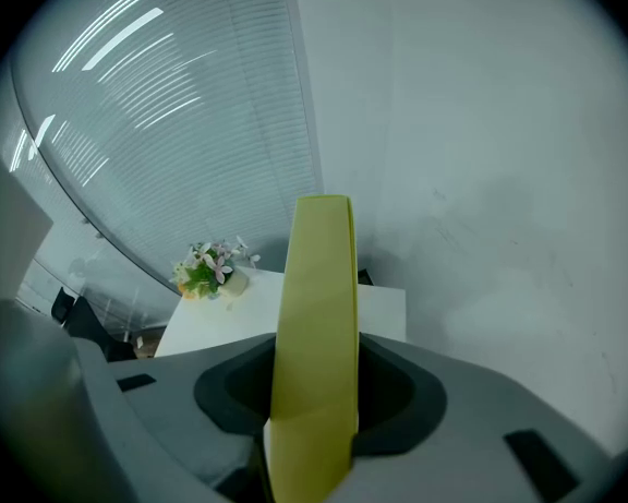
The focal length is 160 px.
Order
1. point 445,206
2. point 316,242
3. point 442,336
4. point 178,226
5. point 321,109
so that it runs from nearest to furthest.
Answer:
1. point 316,242
2. point 445,206
3. point 321,109
4. point 442,336
5. point 178,226

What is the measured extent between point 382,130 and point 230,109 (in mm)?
534

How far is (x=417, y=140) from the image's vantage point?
0.39 m

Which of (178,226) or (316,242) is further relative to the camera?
(178,226)

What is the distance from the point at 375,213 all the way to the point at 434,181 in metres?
0.44

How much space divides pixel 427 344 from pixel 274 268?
93.0 cm

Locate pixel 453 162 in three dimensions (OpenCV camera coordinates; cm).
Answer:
(35.0, -22.5, 30.4)

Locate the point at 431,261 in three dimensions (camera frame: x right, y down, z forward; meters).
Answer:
(0.420, 0.038, 0.511)

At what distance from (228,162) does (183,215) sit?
322 millimetres

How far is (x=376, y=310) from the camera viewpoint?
0.42 metres

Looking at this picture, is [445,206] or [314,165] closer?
[445,206]

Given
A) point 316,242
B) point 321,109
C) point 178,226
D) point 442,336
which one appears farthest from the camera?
point 178,226

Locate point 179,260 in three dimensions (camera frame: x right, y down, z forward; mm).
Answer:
(-747, 52, 774)

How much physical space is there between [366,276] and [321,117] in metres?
1.16

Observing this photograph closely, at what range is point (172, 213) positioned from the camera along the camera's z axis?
1.910 feet

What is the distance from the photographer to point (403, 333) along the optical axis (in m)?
0.36

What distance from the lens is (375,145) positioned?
1.800 ft

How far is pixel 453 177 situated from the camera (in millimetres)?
322

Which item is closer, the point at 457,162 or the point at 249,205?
the point at 457,162

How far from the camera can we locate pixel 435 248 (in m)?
0.47

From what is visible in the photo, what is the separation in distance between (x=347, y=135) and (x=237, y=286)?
0.64 metres

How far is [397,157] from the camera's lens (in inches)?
20.41

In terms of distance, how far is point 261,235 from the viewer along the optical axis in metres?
0.79
